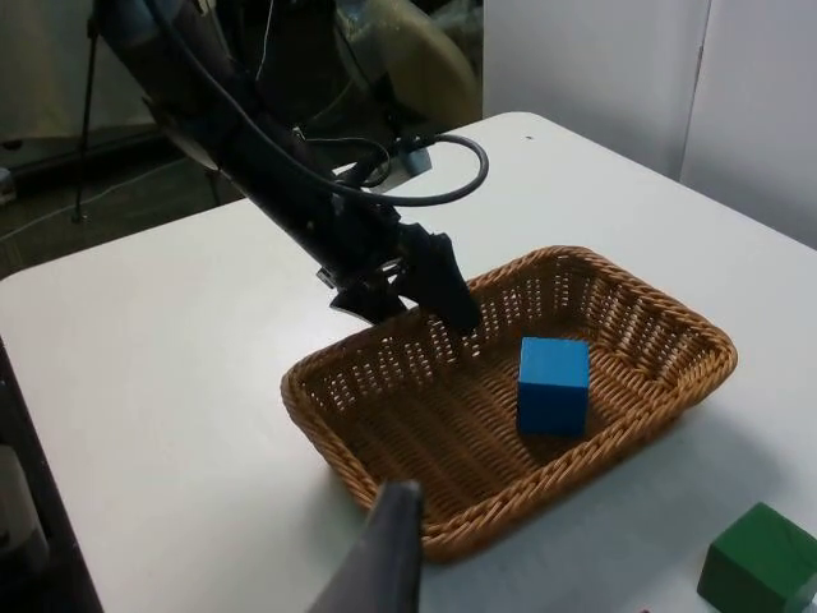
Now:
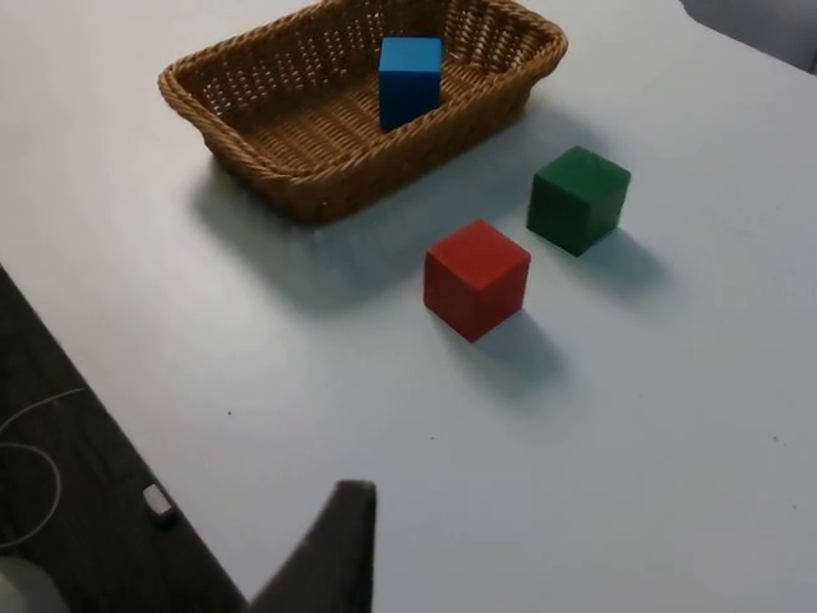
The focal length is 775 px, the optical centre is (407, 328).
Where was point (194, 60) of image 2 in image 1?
[321, 359]
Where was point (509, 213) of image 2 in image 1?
[674, 567]
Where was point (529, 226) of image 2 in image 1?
[700, 592]
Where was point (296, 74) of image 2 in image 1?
[426, 363]
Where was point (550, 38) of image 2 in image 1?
[716, 348]
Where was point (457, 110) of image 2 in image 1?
[612, 445]
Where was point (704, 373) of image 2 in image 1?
out of view
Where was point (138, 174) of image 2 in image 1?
[250, 476]
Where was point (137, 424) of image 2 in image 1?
out of view
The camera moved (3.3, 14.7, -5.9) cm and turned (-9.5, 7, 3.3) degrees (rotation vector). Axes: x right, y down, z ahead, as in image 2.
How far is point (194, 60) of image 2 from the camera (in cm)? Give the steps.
In image 1: (321, 359)
Lens distortion: small
With the camera's turn undone = (321, 359) rotated by (9.5, -7, -3.3) degrees = (220, 237)
Shift in y = 237 - 60 = 177 px
Pixels from centre = 237 - 328 = -91 px
Depth = (focal length * move down - pixels from centre * move ahead) / shift = (775 * 14.7 - (-91) * (-5.9)) / 177 = (11392.5 - 536.9) / 177 = 10855.6 / 177 = 61.3 cm
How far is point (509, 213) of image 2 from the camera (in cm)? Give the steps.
In image 1: (674, 567)
Lens distortion: small
With the camera's turn undone = (674, 567) rotated by (9.5, -7, -3.3) degrees = (573, 414)
Shift in y = 414 - 213 = 201 px
Pixels from centre = 414 - 328 = 86 px
Depth = (focal length * move down - pixels from centre * move ahead) / shift = (775 * 14.7 - 86 * (-5.9)) / 201 = (11392.5 - (-507.4)) / 201 = 11899.9 / 201 = 59.2 cm
